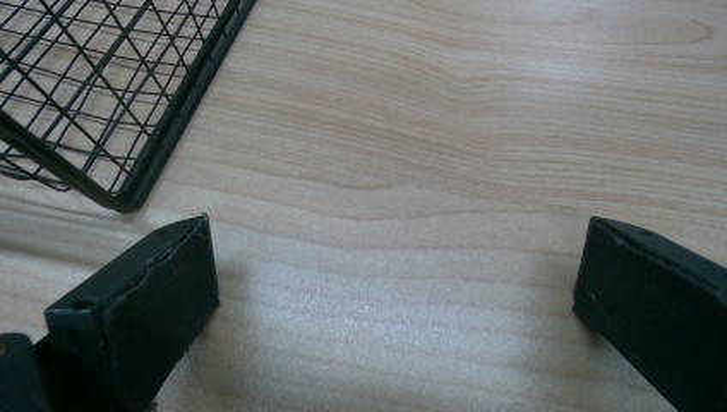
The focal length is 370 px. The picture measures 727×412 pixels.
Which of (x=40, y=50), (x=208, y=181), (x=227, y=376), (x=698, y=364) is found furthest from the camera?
(x=40, y=50)

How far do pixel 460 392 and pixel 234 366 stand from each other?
54 millimetres

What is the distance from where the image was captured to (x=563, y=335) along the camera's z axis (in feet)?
0.30

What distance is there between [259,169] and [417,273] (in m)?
0.06

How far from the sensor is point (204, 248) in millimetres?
77

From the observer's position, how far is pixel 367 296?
0.10 meters

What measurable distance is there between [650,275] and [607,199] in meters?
0.05

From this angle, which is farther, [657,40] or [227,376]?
[657,40]

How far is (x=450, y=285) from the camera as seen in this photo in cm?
9.8

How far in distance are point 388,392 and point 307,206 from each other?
0.173 ft

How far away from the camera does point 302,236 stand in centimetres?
10.4

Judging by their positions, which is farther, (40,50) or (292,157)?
(40,50)

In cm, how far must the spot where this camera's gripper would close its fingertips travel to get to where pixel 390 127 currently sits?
3.3

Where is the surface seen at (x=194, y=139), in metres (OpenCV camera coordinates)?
(-0.054, -0.021, 0.118)

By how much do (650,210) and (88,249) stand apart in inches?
6.30

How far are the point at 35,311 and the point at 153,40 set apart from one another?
0.323 ft

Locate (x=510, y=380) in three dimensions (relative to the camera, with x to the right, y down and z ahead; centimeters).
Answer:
(3.5, 4.1, 8.8)

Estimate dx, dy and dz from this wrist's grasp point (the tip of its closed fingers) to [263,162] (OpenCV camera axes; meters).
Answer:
(-0.040, -0.020, 0.002)

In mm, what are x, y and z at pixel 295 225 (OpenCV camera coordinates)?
(-19, 6, 105)

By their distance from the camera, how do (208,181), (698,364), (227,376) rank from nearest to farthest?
(698,364), (227,376), (208,181)

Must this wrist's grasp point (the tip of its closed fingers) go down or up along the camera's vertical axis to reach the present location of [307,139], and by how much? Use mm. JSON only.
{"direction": "up", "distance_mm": 27}

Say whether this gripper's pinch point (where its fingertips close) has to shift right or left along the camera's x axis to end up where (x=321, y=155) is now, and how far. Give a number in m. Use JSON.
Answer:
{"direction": "left", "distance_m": 0.022}

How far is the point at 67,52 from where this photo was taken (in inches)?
5.34

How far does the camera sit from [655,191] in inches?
4.35

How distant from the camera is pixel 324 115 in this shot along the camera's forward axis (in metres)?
0.12

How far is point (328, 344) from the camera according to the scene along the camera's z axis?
91mm
